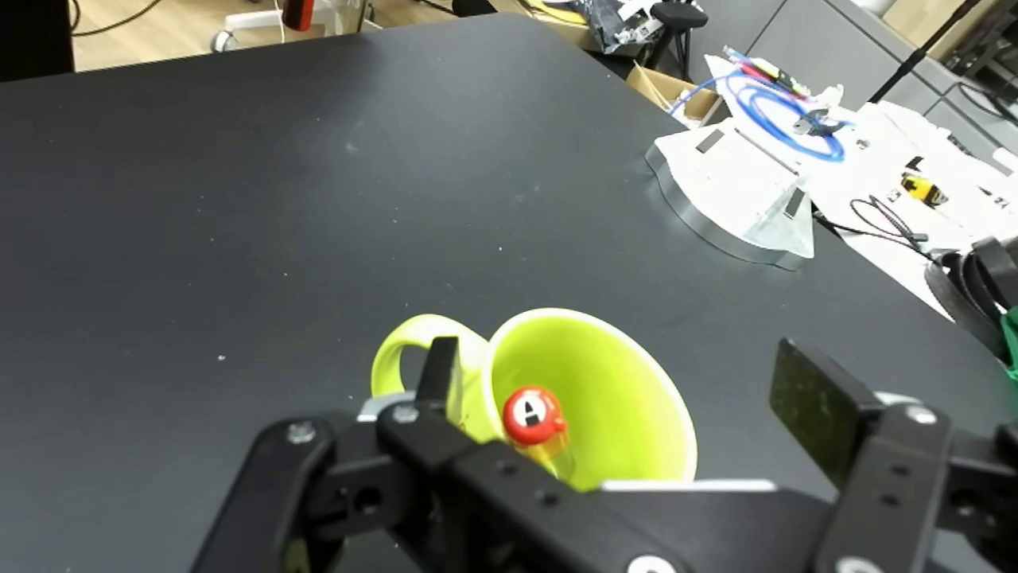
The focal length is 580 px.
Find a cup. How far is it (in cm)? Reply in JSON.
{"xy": [557, 351], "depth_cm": 24.1}
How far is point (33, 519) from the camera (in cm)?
19.9
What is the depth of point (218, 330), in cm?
27.3
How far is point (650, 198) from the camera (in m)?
0.537
